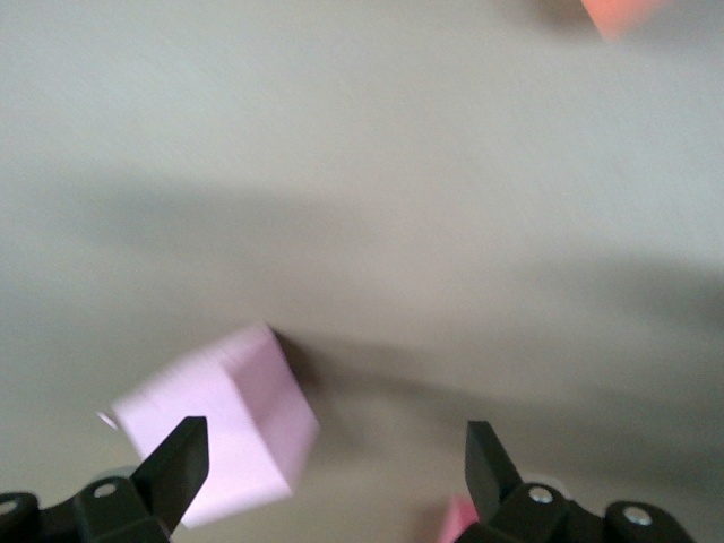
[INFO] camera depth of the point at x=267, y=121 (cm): 21.9
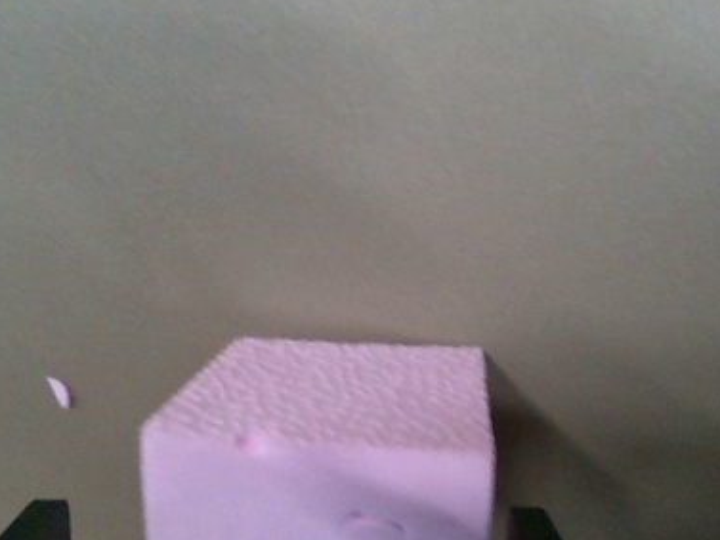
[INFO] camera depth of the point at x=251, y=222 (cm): 17.3
